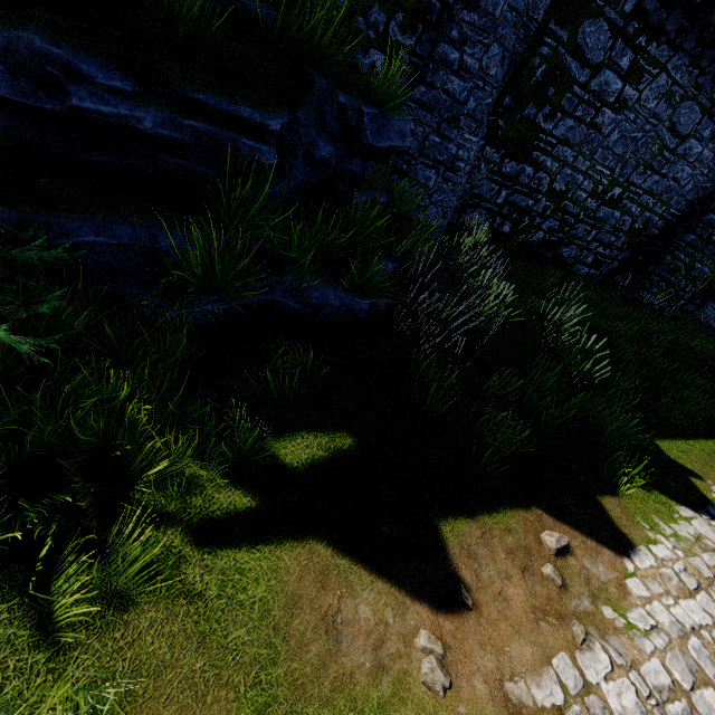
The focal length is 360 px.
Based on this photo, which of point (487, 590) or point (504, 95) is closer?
point (487, 590)

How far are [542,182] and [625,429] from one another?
8961 millimetres

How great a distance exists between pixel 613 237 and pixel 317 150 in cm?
1465

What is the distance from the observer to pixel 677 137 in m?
11.9

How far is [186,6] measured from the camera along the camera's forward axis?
376cm

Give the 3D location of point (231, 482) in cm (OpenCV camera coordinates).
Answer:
(-117, 116, 332)

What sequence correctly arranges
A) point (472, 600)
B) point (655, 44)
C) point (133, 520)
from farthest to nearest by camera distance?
1. point (655, 44)
2. point (472, 600)
3. point (133, 520)

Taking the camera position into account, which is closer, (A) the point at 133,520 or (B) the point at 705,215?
(A) the point at 133,520

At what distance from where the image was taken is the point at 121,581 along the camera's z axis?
2482mm

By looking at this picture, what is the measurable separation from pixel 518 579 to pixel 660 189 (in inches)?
628

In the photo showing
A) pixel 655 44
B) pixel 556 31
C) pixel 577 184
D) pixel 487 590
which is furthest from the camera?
pixel 577 184

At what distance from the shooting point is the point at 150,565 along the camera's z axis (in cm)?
263

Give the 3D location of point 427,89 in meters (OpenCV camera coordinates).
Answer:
(1.65, -6.34, 8.47)

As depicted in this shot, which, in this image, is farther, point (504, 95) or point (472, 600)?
point (504, 95)

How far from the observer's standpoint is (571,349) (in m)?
8.07

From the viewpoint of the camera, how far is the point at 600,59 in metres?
9.55

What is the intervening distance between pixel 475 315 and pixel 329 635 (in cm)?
658

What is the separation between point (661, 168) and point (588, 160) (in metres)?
3.35

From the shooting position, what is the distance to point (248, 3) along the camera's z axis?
4543 mm

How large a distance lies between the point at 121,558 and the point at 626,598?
5.20 m

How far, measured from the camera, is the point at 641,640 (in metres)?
3.70

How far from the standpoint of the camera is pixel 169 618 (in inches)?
97.1

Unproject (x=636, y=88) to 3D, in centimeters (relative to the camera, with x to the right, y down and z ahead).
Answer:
(806, -777, 1034)
